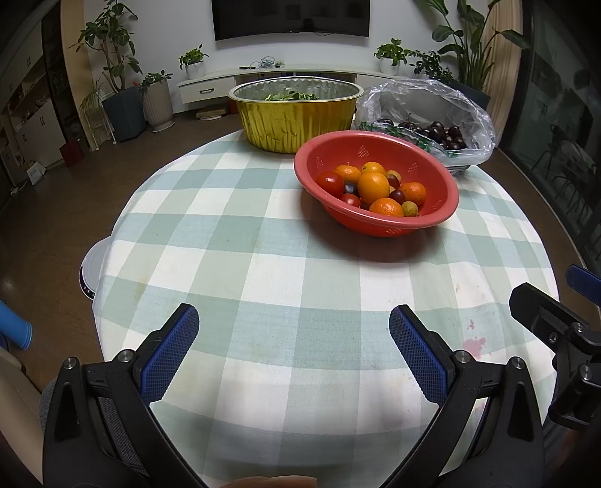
**Find the red colander bowl and give the pixel.**
(444, 187)

**Say whether the spot at (402, 113) sits closer to the lens than the tablecloth at (225, 224) does.**
no

**If I'm looking through this camera, how far away is the spot at (282, 381) (mm)?**
152 millimeters

**Which one's further back, the spot at (349, 356) or the spot at (277, 213)?**
the spot at (277, 213)

